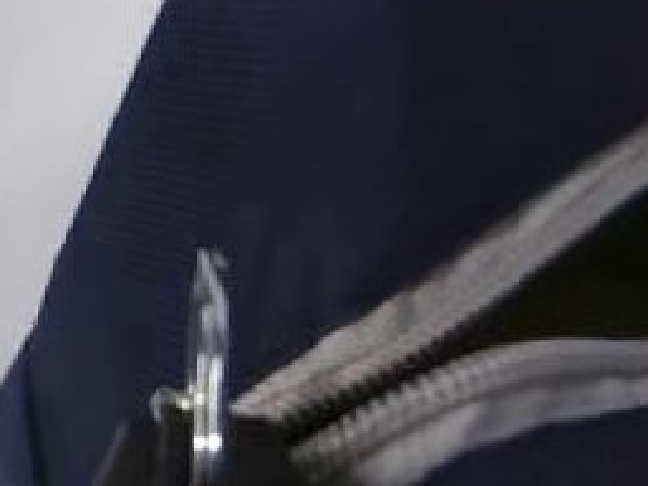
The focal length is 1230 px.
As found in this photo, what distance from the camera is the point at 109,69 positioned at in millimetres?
409

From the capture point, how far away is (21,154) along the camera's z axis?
38.7 centimetres

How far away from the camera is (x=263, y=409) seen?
4.59 inches

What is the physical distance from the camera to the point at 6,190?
379 mm

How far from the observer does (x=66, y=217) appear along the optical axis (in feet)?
1.24
